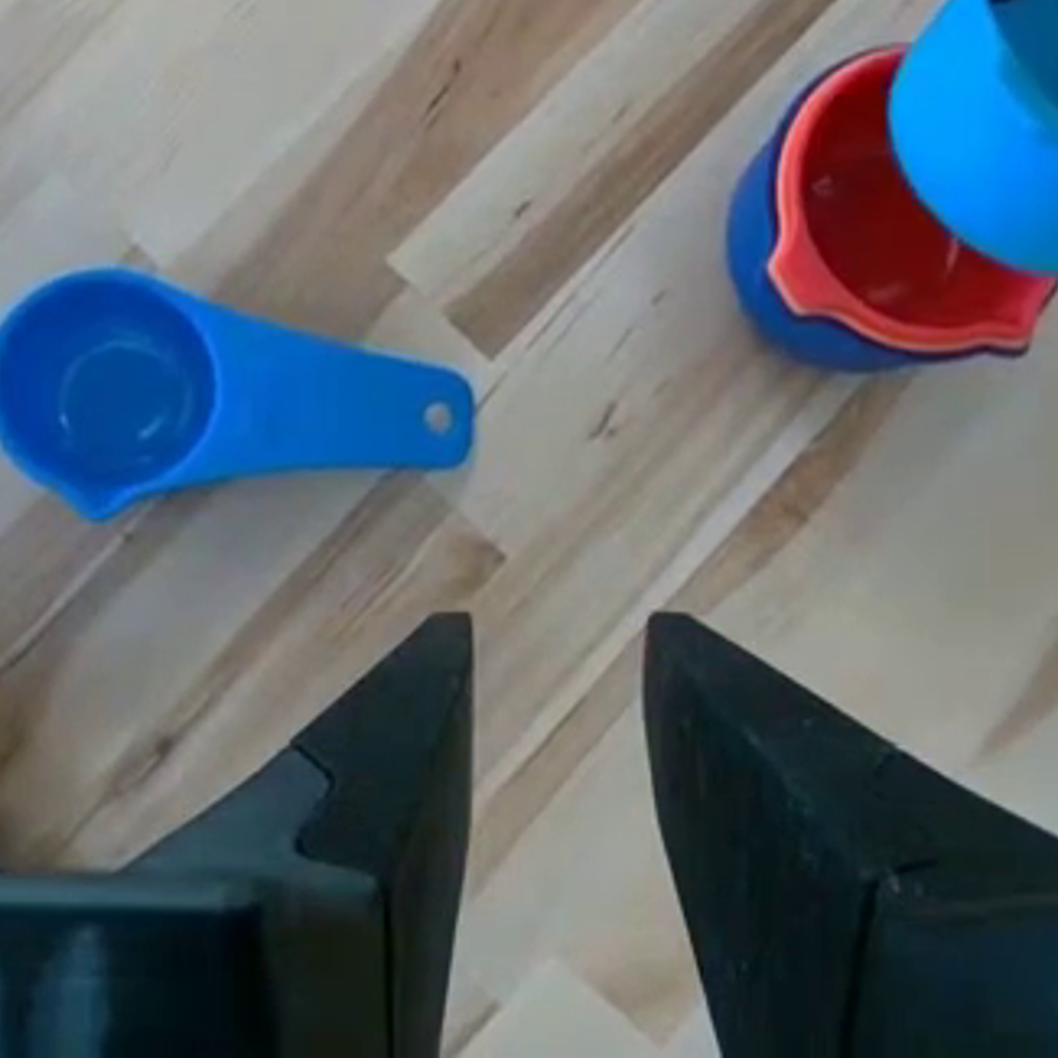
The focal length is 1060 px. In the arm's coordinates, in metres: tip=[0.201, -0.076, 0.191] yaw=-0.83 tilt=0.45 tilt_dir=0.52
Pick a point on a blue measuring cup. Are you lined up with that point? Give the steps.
Blue measuring cup: pixel (148, 392)
Where the gripper would land: (439, 604)
Gap right in the image ~ -0.083 m
Gap up in the image ~ 0.060 m
Image right, in the arm's axes = (cos(yaw), sin(yaw)) = (cos(-0.83), sin(-0.83)) = (0.675, -0.738)
Image up, in the arm's axes = (-sin(yaw), cos(yaw)) = (0.738, 0.675)
Move = gap right * image right + gap up * image up = -0.083 * (0.675, -0.738) + 0.060 * (0.738, 0.675) = (-0.012, 0.102) m
New position = tip + move = (0.201, -0.076) + (-0.012, 0.102) = (0.189, 0.026) m
Distance to move = sqrt((-0.012)**2 + 0.102**2) = 0.103 m
Lined up (within 0.02 m)? 0.103 >= 0.02, so no
